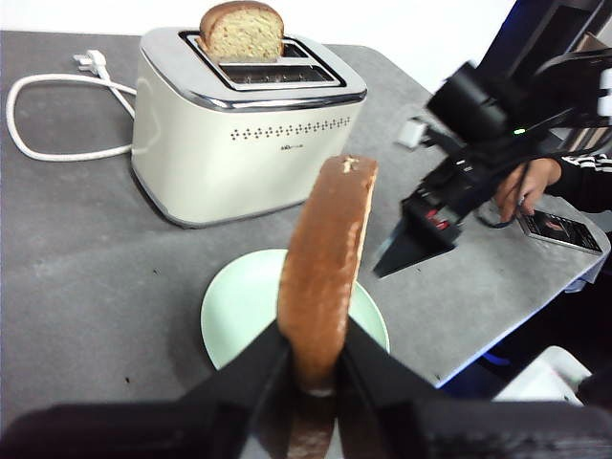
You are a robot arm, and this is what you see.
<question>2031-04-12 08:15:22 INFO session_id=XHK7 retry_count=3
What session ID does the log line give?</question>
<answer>The session ID in the log line is XHK7.</answer>
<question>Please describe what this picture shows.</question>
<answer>A gripper holds a brown slice of bread above a pale green plate on a dark grey table, with a cream toaster holding another slice behind it and a person's hand near a dark gripper-like device on the right.</answer>
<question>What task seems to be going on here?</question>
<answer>Moving bread between a toaster and a plate</answer>
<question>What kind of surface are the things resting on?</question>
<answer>A dark grey tabletop</answer>
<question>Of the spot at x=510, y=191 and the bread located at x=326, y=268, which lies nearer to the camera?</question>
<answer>the bread located at x=326, y=268</answer>
